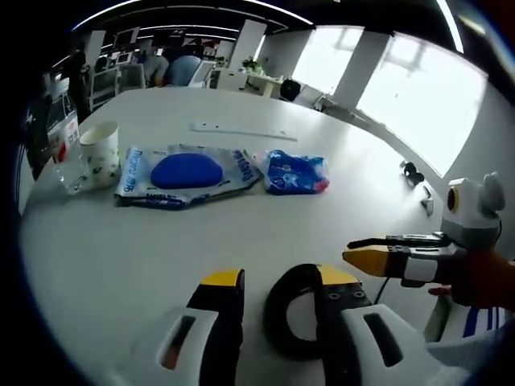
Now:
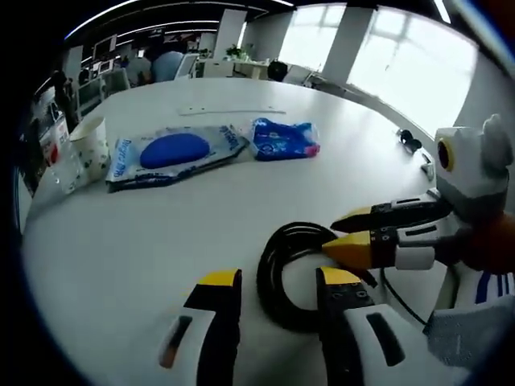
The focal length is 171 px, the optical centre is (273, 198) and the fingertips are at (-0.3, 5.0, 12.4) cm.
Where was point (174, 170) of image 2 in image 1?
[186, 194]
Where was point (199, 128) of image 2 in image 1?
[213, 149]
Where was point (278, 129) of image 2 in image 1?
[291, 161]
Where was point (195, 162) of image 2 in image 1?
[209, 190]
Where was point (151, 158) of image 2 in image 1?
[163, 177]
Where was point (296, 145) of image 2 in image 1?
[307, 180]
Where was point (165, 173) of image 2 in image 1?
[177, 196]
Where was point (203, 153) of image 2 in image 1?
[217, 180]
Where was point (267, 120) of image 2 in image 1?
[282, 152]
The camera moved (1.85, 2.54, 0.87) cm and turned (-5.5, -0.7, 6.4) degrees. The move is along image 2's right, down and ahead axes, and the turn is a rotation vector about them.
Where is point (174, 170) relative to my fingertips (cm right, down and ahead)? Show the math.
In image 1: (186, 194)
Lens distortion: too large to triangulate
Depth by eye ≈ 19.6 cm
Right of the camera ≈ -13.1 cm
Down from the camera ≈ -3.7 cm
Offset = (right, down, depth) − fingertips = (-13.1, -3.7, 19.6) − (-0.3, 5.0, 12.4) = (-12.8, -8.7, 7.2) cm
Between the fingers? no
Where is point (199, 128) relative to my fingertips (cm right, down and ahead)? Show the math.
In image 1: (213, 149)
Lens distortion: too large to triangulate
Depth by eye ≈ 27.2 cm
Right of the camera ≈ -13.4 cm
Down from the camera ≈ -12.7 cm
Offset = (right, down, depth) − fingertips = (-13.4, -12.7, 27.2) − (-0.3, 5.0, 12.4) = (-13.1, -17.7, 14.8) cm
Between the fingers? no
